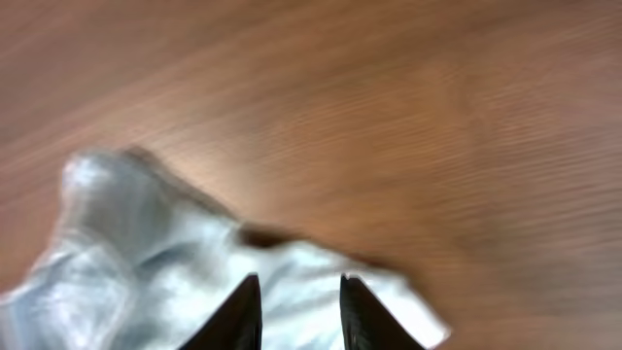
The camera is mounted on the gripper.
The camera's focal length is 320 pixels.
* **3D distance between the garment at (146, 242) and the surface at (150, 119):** 77 mm
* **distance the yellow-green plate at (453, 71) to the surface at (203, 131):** not in the image
